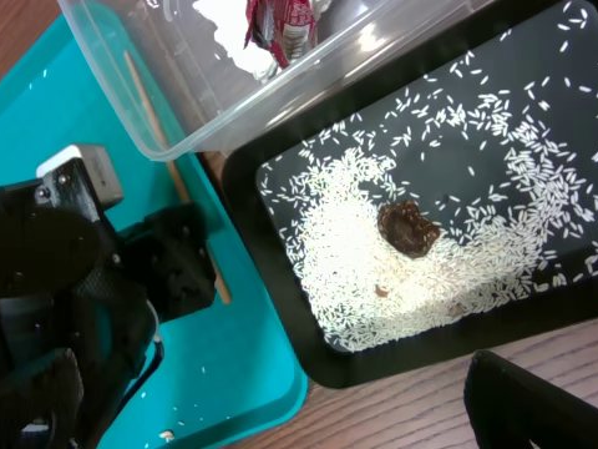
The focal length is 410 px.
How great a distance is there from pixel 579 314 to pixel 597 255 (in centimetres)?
4.4

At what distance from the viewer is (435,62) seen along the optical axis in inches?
10.93

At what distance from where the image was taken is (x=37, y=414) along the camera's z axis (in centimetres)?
7.6

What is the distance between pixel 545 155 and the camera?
0.27 m

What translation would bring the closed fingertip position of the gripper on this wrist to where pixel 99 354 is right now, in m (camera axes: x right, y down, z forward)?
(-0.078, 0.021, 0.072)

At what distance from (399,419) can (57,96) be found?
42.5 cm

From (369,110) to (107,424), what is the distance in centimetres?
25.5

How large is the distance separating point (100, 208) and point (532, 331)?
27.3 cm

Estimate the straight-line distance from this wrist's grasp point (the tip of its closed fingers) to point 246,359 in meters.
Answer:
0.27

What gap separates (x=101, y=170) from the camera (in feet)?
0.79

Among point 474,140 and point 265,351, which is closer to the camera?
point 474,140

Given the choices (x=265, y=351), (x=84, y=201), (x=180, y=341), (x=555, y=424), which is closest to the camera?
(x=555, y=424)

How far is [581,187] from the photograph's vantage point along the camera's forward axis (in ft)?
0.87

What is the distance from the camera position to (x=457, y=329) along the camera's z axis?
291 mm

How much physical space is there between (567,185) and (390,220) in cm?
11.1

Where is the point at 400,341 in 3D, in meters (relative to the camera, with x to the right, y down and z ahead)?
(0.075, 0.087, 0.309)

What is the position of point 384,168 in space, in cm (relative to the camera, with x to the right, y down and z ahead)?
(6.1, -4.0, 29.9)

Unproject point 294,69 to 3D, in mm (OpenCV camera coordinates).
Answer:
(-3, -79, 204)

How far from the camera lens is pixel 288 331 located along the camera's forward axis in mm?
313

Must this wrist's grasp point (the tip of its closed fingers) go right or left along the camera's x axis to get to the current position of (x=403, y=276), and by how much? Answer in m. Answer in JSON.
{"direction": "right", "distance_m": 0.082}

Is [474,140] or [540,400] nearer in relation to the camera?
[540,400]

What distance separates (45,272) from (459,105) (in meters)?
0.26

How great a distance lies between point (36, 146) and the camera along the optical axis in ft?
1.30

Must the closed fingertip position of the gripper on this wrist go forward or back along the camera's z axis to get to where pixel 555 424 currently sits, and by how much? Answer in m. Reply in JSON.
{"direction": "back", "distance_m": 0.026}

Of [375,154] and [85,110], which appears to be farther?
[85,110]

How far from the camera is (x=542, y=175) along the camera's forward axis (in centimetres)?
27.0

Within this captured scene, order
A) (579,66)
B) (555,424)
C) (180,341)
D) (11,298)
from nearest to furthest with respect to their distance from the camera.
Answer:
(555,424), (11,298), (579,66), (180,341)
